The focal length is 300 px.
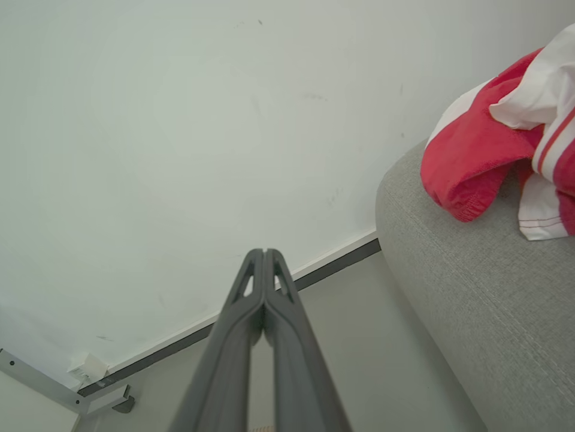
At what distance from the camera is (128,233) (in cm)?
70.6

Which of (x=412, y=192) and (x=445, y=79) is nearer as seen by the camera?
(x=412, y=192)

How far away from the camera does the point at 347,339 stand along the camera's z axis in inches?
25.12

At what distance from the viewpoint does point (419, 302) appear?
1.113ft

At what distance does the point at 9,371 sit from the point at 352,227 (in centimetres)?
98.9

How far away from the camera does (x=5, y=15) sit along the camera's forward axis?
483mm

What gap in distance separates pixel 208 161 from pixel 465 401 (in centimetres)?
64.5

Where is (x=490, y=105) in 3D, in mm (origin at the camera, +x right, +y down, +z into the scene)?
(153, -83, 233)

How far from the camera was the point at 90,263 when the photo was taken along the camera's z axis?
73.5 cm

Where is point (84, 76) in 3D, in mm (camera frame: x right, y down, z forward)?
(-391, -269, 545)

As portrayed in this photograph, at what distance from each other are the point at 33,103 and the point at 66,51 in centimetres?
13.1

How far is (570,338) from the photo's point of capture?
17.4cm

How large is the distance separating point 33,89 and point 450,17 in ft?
2.64

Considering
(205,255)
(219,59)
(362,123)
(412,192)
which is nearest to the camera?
(412,192)

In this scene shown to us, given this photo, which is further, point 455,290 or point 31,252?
point 31,252

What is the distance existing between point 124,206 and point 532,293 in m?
0.73

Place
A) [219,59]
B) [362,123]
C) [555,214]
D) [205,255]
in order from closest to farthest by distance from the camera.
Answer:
[555,214]
[219,59]
[362,123]
[205,255]

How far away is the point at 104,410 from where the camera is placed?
2.591 ft

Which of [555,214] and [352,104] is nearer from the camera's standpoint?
[555,214]

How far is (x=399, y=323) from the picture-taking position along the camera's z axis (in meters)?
0.61

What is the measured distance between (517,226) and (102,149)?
0.71 m

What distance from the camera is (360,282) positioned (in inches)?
29.53

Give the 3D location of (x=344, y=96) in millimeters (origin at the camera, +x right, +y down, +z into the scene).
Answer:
(113, -240, 612)
